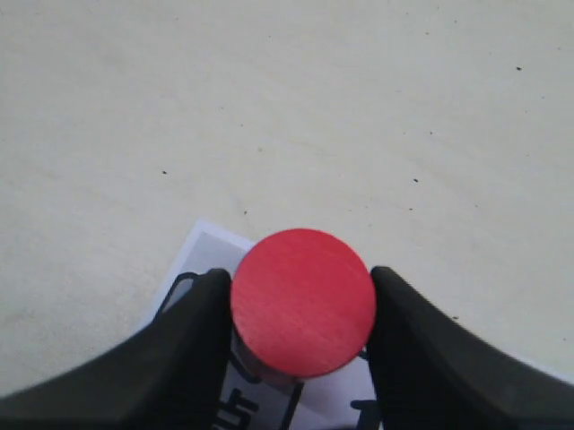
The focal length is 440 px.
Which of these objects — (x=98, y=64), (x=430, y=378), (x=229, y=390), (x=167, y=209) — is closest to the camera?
(x=430, y=378)

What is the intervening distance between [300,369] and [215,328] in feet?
0.07

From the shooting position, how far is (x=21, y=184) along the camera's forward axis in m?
0.16

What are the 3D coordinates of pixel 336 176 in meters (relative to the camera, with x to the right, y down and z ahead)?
(0.020, -0.008, 0.178)

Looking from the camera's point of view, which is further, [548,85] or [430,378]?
[548,85]

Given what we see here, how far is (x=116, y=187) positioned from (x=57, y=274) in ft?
0.12

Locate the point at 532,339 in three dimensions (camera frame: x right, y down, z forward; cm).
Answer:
(8.6, 5.0, 15.7)

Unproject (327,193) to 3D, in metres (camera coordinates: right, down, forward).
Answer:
(0.016, -0.001, 0.174)

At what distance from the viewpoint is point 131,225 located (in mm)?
161

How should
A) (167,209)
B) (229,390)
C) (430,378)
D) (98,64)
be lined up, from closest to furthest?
1. (430,378)
2. (229,390)
3. (167,209)
4. (98,64)

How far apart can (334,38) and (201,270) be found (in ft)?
0.41

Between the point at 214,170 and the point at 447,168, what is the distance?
0.314 feet

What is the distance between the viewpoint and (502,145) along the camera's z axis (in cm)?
19.2

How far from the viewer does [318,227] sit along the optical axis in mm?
167

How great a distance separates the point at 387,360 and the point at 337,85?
0.431ft

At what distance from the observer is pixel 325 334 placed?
0.10 meters

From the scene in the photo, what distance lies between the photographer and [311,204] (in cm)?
17.1

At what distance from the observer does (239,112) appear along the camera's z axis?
0.612 feet

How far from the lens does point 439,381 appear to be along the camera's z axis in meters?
0.07

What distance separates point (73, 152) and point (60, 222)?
0.095ft

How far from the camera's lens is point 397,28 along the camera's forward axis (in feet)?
0.71

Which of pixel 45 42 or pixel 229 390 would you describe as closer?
pixel 229 390

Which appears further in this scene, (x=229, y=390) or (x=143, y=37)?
(x=143, y=37)
